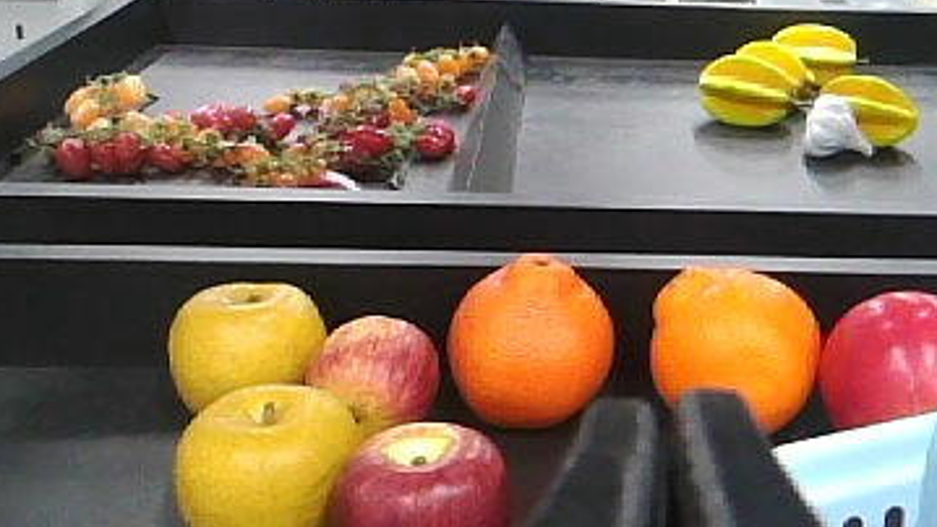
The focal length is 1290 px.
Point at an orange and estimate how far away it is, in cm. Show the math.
Pixel: (732, 330)
Opposite edges: (655, 320), (815, 367)
Size in pixels = sqrt((815 - 655)^2 + (367 - 320)^2) = 167 px
Physical size ≈ 8.9 cm
Distance = focal length * physical size / size in pixels = 1290 * 8.9 / 167 = 68.7 cm
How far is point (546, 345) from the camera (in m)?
0.68
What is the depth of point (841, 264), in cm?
78.4
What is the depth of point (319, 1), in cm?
148.3
